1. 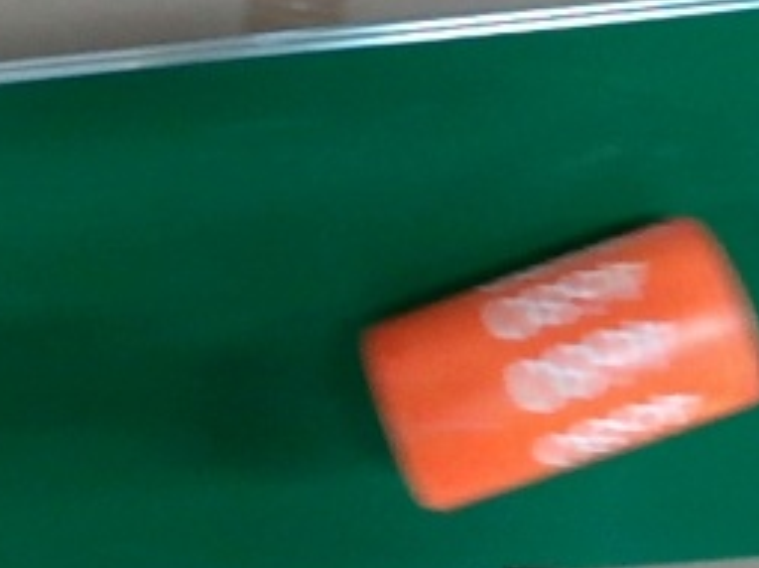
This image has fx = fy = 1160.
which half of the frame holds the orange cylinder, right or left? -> right
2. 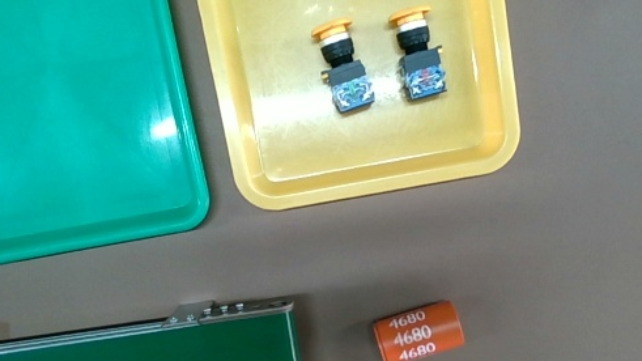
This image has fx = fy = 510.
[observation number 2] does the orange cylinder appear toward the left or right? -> right
